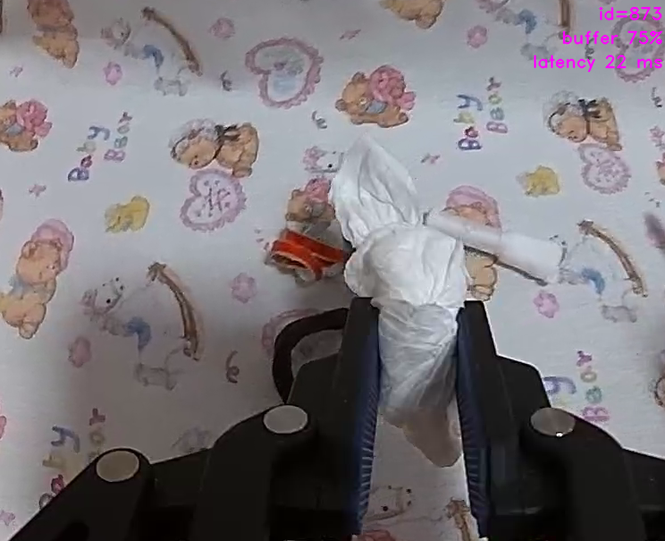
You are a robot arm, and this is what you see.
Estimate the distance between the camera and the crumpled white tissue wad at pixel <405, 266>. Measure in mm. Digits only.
117
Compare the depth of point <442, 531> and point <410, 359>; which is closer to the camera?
point <410, 359>
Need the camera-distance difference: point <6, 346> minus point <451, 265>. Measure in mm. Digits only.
56
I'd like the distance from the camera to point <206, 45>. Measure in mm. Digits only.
212
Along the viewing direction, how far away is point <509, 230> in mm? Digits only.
204
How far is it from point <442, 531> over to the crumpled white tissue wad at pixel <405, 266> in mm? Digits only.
91
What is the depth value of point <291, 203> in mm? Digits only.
208
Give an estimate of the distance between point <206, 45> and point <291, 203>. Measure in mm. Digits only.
77
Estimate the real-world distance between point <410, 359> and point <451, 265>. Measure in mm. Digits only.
23
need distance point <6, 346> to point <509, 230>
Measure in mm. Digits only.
196
